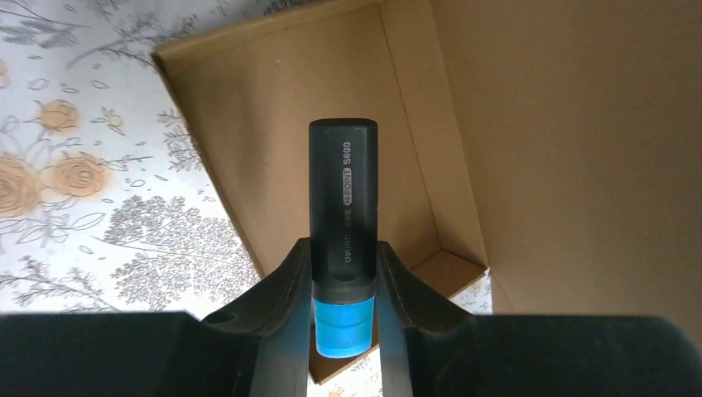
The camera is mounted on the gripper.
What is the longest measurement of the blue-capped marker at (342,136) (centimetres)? 8.7 cm
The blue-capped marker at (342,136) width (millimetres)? 23 mm
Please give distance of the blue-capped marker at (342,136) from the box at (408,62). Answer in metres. 0.204 m
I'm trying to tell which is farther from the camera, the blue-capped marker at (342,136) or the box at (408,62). the box
